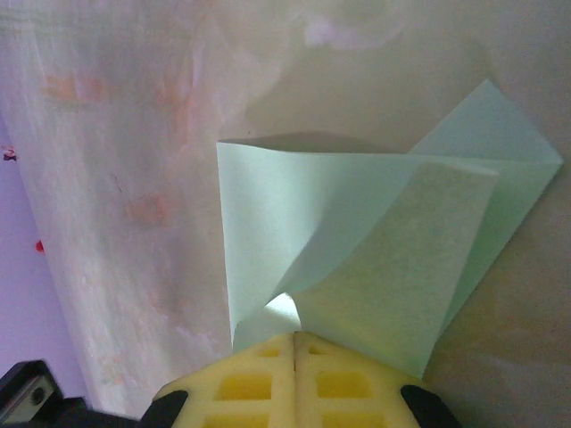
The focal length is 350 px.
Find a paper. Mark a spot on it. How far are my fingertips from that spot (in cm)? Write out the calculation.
Where the fingertips would meet: at (294, 350), depth ≈ 9.3 cm
Paper: at (379, 242), depth ≈ 6.8 cm
Forward = object depth - fingertip depth = 6.8 - 9.3 = -2.5 cm
Right of the fingertips ≈ 1.6 cm
Down from the fingertips ≈ -3.1 cm
Total distance = √(forward² + right² + down²) = √((-2.5)² + 1.6² + (-3.1)²) = 4.3 cm
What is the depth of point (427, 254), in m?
0.061
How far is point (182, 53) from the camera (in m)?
0.106
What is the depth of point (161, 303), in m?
0.178
